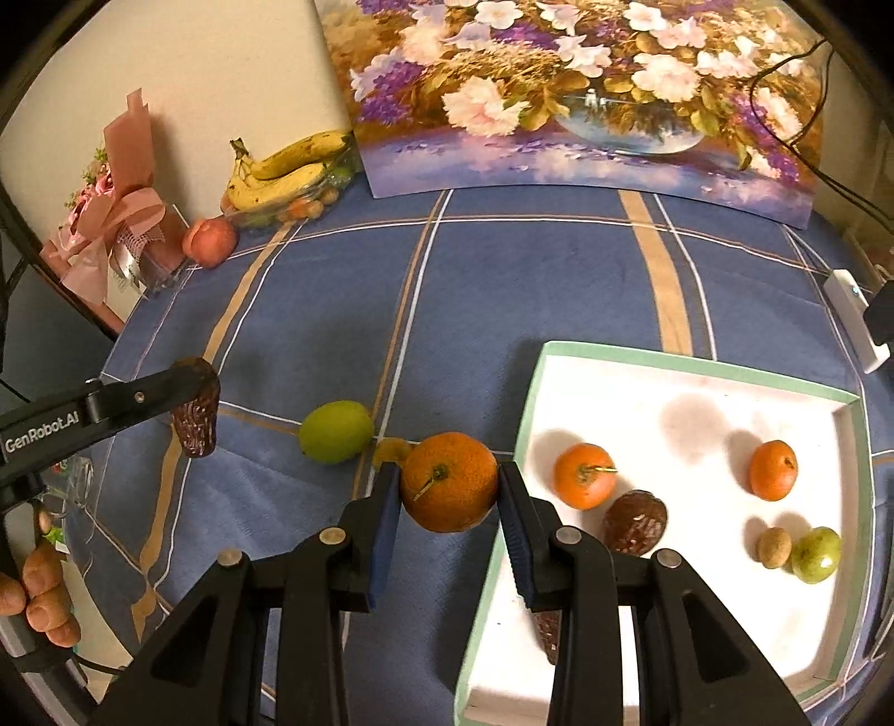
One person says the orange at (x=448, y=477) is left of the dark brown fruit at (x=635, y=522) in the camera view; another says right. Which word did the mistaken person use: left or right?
right

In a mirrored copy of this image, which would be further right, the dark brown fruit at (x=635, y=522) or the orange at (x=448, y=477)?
the orange

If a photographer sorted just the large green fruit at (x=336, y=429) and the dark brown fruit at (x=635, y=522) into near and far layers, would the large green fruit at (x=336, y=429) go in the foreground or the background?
the background

